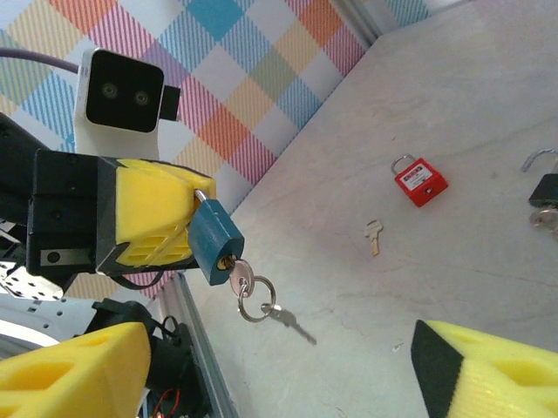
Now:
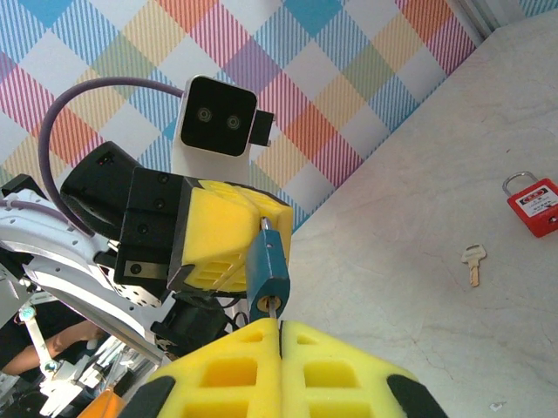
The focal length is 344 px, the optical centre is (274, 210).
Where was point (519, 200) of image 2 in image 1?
[403, 178]
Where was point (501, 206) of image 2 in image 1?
[391, 185]
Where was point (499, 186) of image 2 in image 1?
[388, 169]
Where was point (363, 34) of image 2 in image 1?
[265, 39]
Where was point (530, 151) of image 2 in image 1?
[410, 137]
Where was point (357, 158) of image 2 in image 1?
[270, 155]
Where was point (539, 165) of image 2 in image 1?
[416, 149]
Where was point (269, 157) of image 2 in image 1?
[187, 159]
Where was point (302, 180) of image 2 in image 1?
[221, 181]
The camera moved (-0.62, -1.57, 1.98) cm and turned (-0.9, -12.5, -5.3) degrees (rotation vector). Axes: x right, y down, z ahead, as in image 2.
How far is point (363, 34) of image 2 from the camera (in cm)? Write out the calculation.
Match in image 1: (265, 39)
Lens distortion: small
With the camera's turn undone = (265, 39) rotated by (0.9, 12.5, 5.3) degrees = (358, 31)
Parallax in x = 358 - 363 = -5 px, too small to triangulate
Depth by eye: about 70.5 cm
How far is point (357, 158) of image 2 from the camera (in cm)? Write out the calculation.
Match in image 1: (270, 155)
Lens distortion: small
With the camera's turn undone = (270, 155) rotated by (0.9, 12.5, 5.3) degrees = (352, 151)
Parallax in y = 151 - 158 = -7 px, too small to triangulate
Depth by eye: about 76.7 cm
